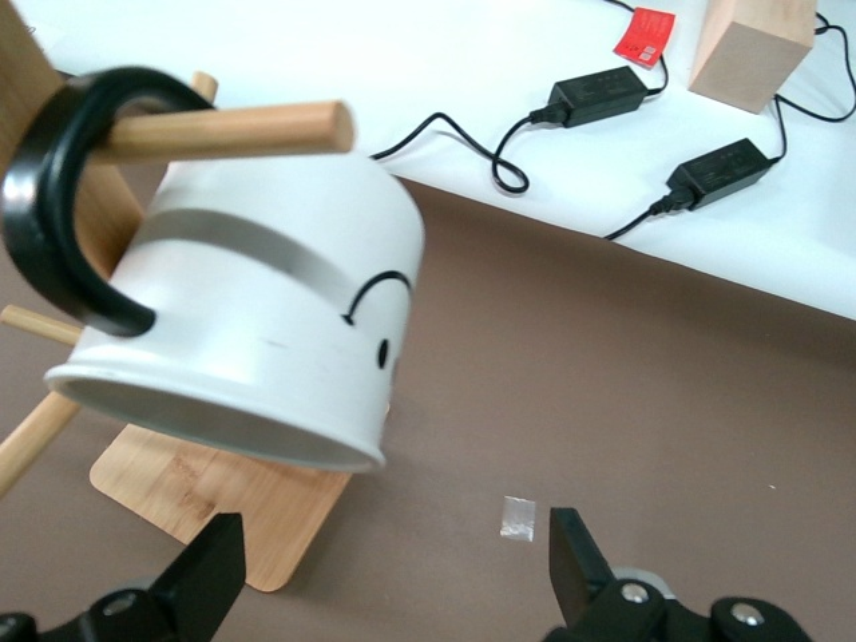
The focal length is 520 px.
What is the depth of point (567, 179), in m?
0.560
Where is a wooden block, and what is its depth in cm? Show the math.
Pixel: (748, 47)
Edge pixels: (701, 36), (802, 61)
Size in the image = sqrt((802 - 701)**2 + (61 - 36)**2) = 104 px
True size ~ 12.8 cm
Depth = focal length * true size / size in the image = 520 * 12.8 / 104 = 64.0 cm
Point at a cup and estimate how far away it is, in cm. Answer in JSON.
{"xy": [256, 321], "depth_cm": 13.0}
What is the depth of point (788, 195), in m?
0.587
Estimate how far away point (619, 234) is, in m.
0.534
